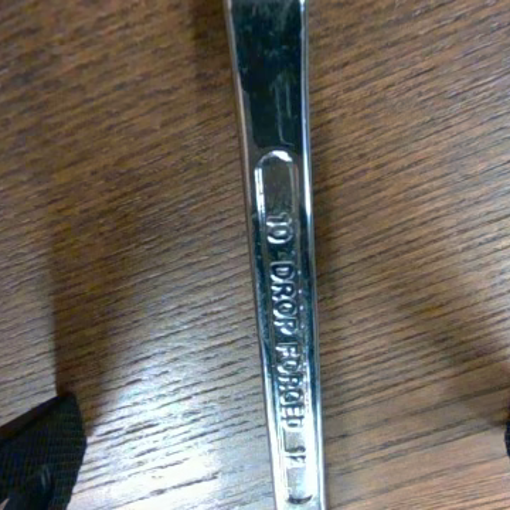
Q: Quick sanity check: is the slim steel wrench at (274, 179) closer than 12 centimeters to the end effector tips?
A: yes
